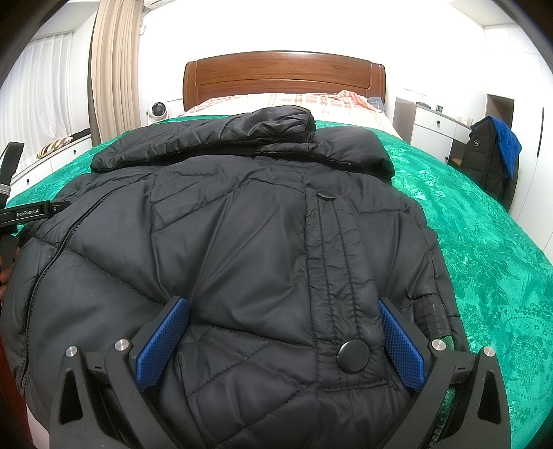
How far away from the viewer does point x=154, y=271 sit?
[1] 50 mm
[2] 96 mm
2
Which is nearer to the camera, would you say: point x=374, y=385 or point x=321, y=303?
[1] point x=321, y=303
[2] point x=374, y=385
2
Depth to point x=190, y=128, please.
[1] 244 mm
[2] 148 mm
1
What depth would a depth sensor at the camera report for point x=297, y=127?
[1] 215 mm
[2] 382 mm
1
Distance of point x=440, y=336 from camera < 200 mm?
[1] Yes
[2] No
1
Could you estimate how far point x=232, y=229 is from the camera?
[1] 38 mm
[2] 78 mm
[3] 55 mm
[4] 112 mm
4
